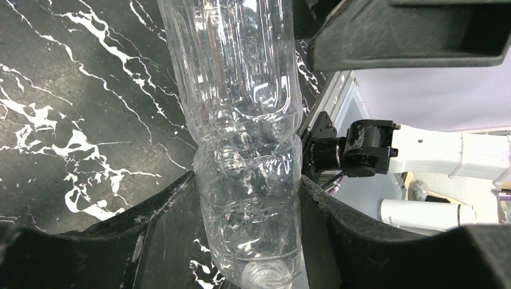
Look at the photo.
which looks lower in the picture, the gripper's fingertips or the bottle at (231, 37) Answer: the gripper's fingertips
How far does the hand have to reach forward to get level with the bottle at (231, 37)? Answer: 13 millimetres
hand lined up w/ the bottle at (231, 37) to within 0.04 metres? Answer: no
